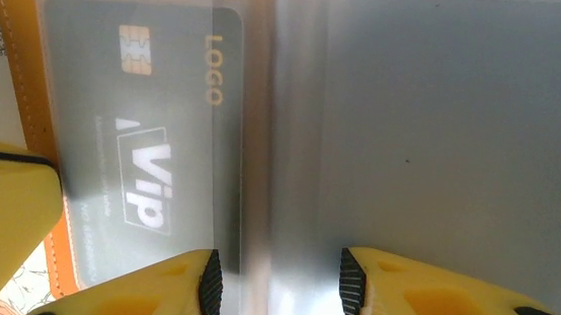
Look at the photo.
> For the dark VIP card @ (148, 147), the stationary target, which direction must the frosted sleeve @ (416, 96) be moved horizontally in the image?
left
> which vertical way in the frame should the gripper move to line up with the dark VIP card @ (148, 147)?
up
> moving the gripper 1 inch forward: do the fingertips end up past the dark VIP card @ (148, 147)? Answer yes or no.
Yes
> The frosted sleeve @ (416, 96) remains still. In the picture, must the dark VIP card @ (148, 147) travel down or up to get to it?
up
